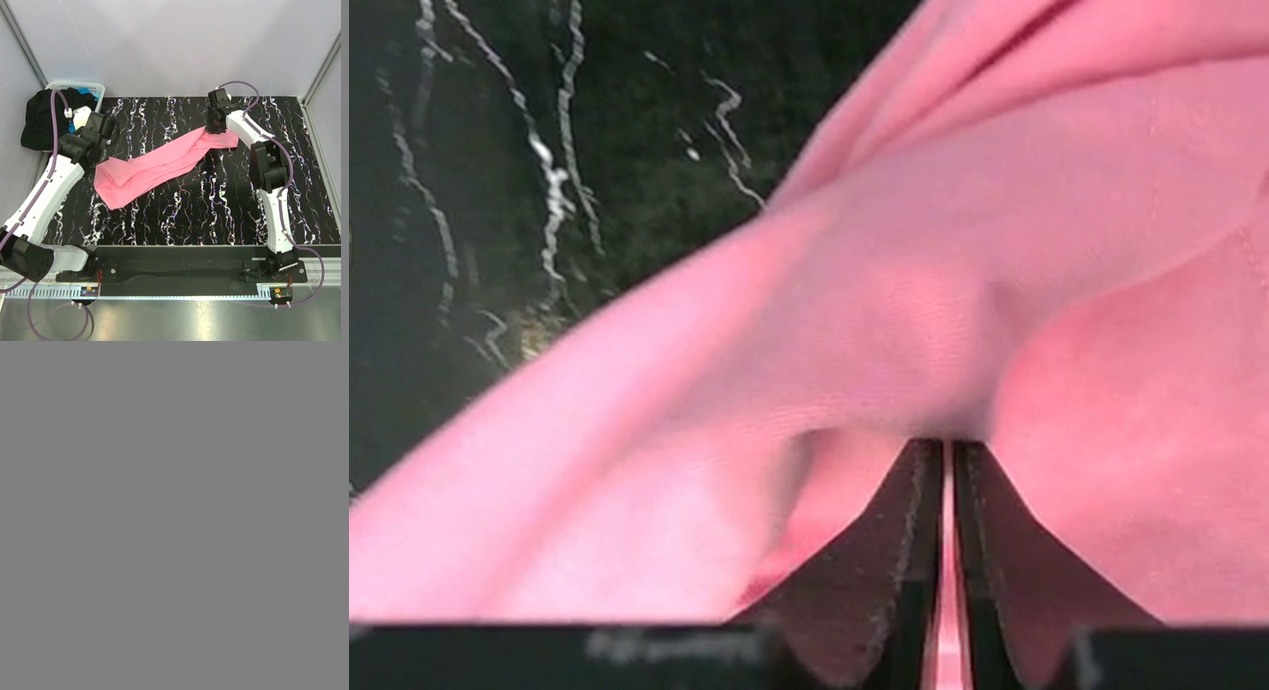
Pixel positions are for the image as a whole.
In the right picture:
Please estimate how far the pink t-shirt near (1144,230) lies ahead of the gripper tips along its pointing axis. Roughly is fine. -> 3cm
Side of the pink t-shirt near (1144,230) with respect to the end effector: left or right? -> right
